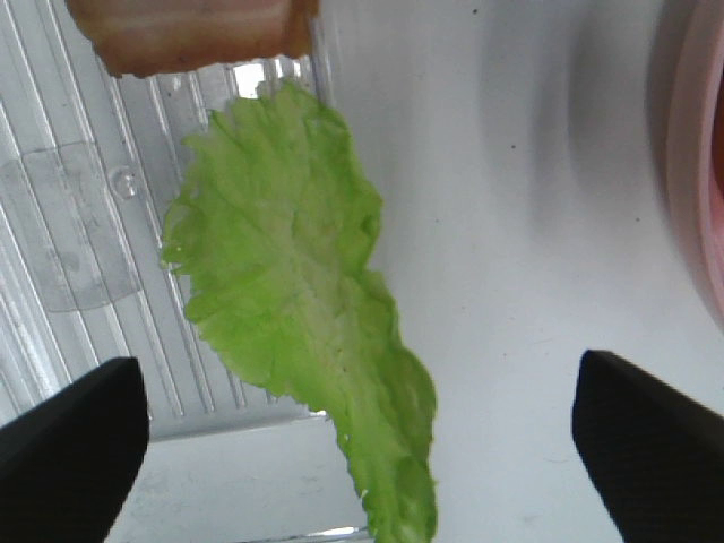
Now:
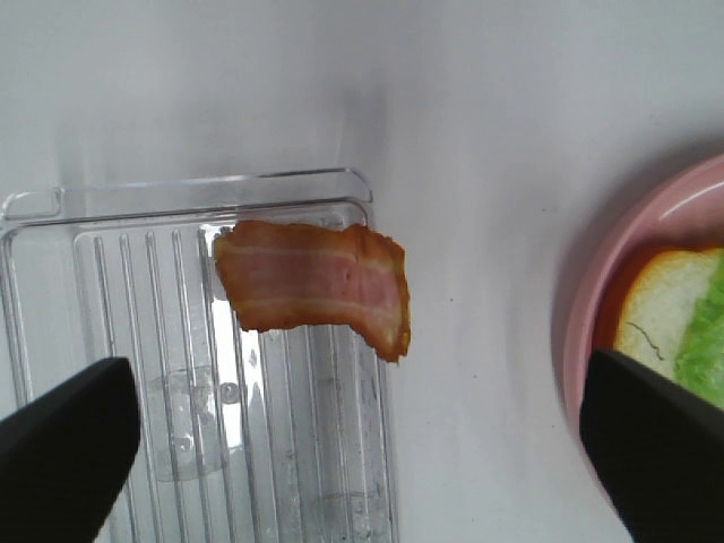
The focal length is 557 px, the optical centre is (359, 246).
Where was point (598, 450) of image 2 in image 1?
on the gripper
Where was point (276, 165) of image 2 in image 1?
out of view
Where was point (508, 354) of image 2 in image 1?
[572, 104]
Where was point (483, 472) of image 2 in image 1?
[523, 289]
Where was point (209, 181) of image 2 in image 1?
out of view
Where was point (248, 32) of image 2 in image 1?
out of view
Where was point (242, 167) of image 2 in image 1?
out of view
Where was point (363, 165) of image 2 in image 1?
out of view
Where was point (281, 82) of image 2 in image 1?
out of view
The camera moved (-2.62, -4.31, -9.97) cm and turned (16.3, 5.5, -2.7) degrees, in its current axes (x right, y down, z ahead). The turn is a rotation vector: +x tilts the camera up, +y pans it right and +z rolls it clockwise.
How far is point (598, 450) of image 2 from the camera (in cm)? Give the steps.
In image 1: it moves with the camera, so can't triangulate
Depth by eye ~ 11.5 cm
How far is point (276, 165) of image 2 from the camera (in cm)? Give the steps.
In image 1: out of view, so can't triangulate
Depth by eye ~ 25.3 cm
